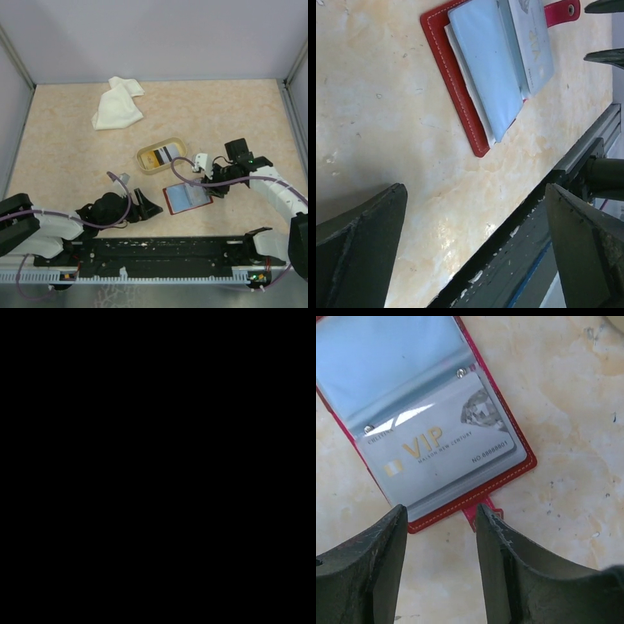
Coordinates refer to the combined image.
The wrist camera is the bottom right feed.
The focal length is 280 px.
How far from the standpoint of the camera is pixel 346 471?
7.43 inches

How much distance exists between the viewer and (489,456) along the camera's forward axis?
0.584 ft

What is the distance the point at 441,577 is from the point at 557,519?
9.5 cm

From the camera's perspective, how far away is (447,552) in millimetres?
203

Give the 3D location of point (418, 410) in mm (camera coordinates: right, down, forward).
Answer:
(-33, -37, 172)

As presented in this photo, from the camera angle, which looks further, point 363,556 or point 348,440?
point 348,440

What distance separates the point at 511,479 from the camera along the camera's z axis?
19.4 cm

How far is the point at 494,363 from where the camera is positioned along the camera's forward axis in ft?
0.60

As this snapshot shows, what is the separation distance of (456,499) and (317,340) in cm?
13.2

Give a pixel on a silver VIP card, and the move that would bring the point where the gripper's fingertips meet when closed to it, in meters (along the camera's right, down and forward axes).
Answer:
(439,447), offset (-0.004, -0.036, 0.027)

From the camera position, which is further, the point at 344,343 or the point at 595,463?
the point at 595,463

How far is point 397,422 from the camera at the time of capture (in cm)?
17.3

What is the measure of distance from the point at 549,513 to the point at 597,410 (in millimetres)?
78

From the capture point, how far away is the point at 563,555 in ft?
0.69

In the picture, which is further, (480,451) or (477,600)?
(477,600)

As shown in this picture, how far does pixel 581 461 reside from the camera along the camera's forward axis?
0.653 feet

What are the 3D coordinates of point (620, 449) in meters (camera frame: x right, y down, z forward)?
(0.104, -0.014, 0.200)

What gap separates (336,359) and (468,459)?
0.340 ft

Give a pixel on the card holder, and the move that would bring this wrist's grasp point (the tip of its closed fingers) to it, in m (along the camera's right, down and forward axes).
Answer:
(388, 380), offset (-0.036, -0.078, 0.024)
